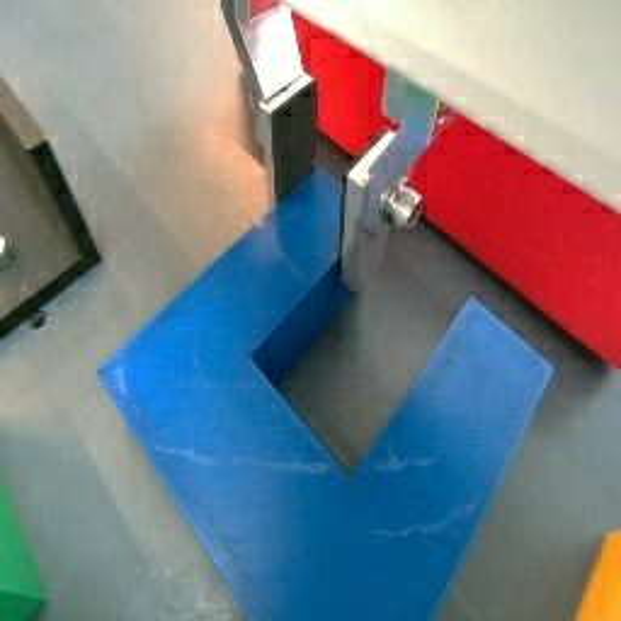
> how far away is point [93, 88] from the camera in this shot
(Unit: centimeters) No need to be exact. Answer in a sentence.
The distance between the camera and point [93, 88] comes out to 22 centimeters.
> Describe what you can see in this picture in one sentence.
Two metal gripper fingers are around one arm of a blue U-shaped block on a grey surface, with a red object behind it and parts of green, orange and black objects at the edges.
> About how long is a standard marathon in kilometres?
A standard marathon is about 42.2 kilometres long.
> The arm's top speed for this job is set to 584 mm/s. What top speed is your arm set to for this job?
The arm's top speed is set to 584 mm/s.
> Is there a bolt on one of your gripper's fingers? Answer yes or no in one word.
Yes
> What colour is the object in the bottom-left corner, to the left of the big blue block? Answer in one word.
Green
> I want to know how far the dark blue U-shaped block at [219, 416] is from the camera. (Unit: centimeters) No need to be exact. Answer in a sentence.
The range from the camera to the dark blue U-shaped block at [219, 416] is 11 centimeters.
